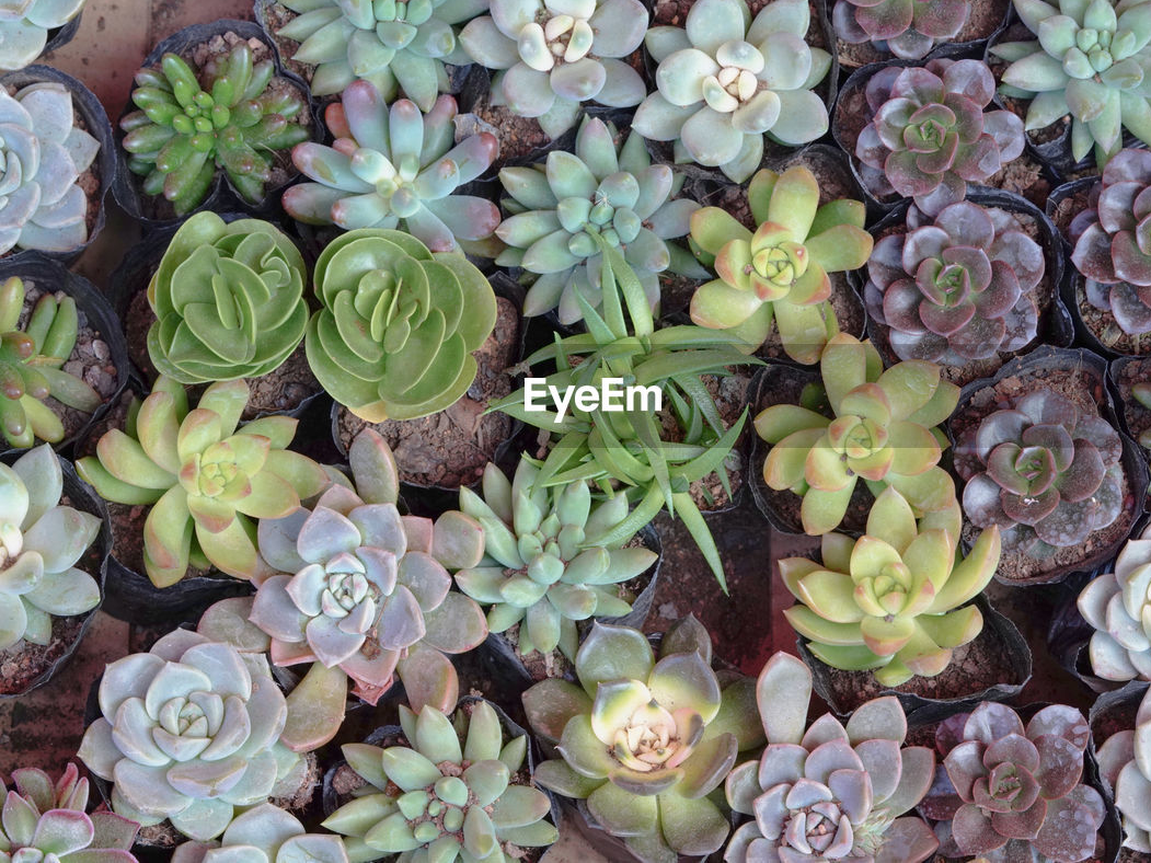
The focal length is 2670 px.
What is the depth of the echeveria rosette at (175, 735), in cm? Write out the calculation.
Endpoints: (78, 753), (298, 755)
Physical size ≈ 8.4 cm
Apparent size = √((298 − 78)² + (755 − 753)²) = 220 px
Distance = focal length × physical size ÷ apparent size = 2670 × 8.4 ÷ 220 = 101.9 cm
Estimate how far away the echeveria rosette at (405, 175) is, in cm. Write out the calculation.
Endpoints: (296, 167), (497, 208)
Physical size ≈ 8.1 cm
Apparent size = √((497 − 296)² + (208 − 167)²) = 205 px
Distance = focal length × physical size ÷ apparent size = 2670 × 8.1 ÷ 205 = 105.5 cm
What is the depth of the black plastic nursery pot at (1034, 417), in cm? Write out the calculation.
Endpoints: (1047, 345), (1047, 583)
Physical size ≈ 9.6 cm
Apparent size = 583 − 345 = 238 px
Distance = focal length × physical size ÷ apparent size = 2670 × 9.6 ÷ 238 = 107.7 cm
